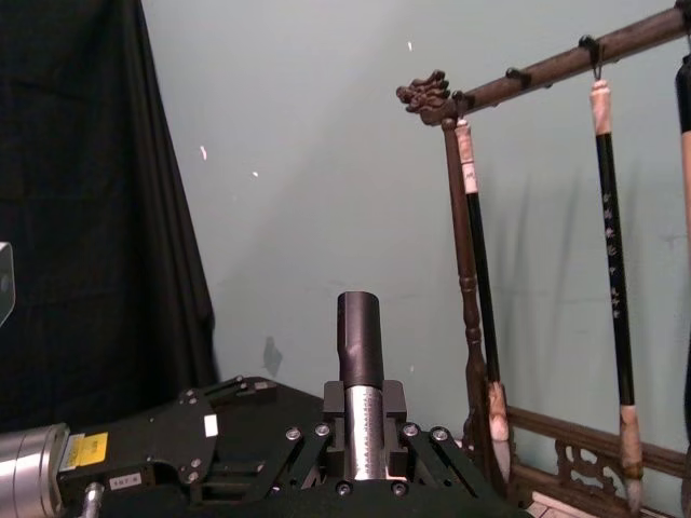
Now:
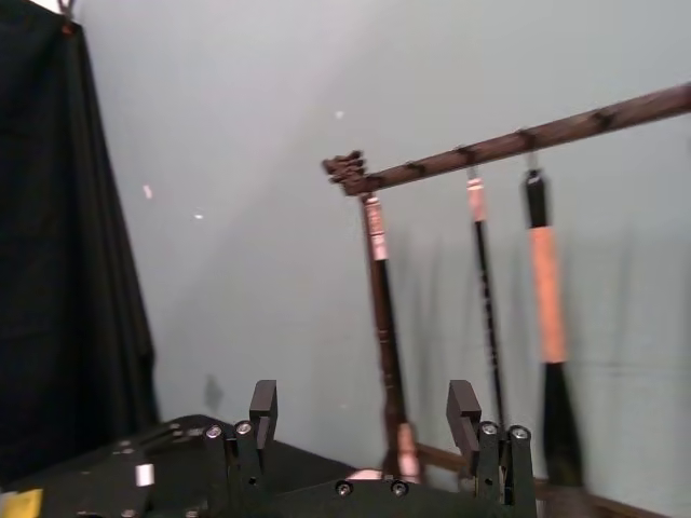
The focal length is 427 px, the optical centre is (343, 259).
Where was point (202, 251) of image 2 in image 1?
[259, 209]
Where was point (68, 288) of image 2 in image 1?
[130, 252]
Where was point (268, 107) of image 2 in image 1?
[328, 44]
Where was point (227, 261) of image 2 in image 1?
[285, 217]
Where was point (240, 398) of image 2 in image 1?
[300, 360]
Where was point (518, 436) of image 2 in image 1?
on the gripper
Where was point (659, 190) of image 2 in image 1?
out of view
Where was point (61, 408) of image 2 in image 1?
[126, 368]
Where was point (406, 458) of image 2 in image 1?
[496, 421]
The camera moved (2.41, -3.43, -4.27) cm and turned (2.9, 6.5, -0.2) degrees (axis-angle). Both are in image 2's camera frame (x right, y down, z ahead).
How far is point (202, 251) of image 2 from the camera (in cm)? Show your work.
Same point in image 1: (259, 209)
Lens distortion: small
Without the rotation = (259, 209) rotated by (-2.9, -6.5, 0.2) degrees = (208, 229)
Shift in y = 229 − 251 = -22 px
Pixels from centre = 229 − 259 = -30 px
Depth = (focal length × move down − pixels from centre × move ahead) ÷ shift = (427 × (-3.43) − (-30) × (-4.27)) ÷ (-22) = (-1464.61 − 128.1) ÷ (-22) = -1592.71 ÷ (-22) = 72.4 cm
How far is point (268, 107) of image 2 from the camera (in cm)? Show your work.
Same point in image 1: (328, 44)
Lens distortion: small
Without the rotation = (328, 44) rotated by (-2.9, -6.5, 0.2) degrees = (281, 68)
Shift in y = 68 − 107 = -39 px
Pixels from centre = 68 − 259 = -191 px
Depth = (focal length × move down − pixels from centre × move ahead) ÷ shift = (427 × (-3.43) − (-191) × (-4.27)) ÷ (-39) = (-1464.61 − 815.57) ÷ (-39) = -2280.18 ÷ (-39) = 58.5 cm
